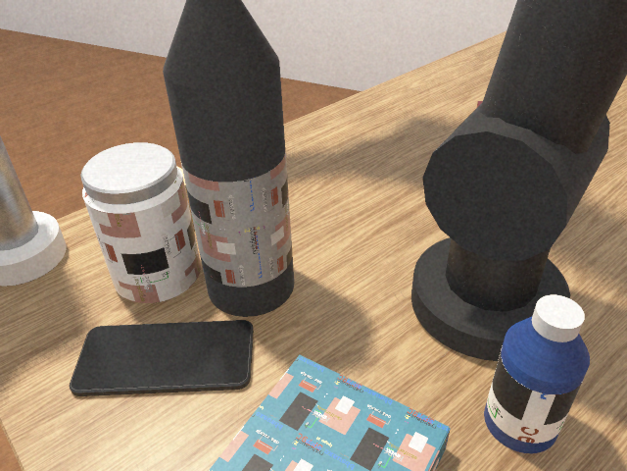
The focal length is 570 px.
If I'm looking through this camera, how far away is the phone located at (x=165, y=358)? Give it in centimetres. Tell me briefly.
The camera is 50.0 cm from the phone located at (x=165, y=358).
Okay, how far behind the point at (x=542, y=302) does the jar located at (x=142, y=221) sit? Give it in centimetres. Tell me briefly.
11.6 cm.
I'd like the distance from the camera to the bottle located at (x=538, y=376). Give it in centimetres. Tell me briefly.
Estimated at 37.8 cm.
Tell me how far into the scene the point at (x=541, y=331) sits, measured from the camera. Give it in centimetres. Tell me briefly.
The depth is 37.3 cm.
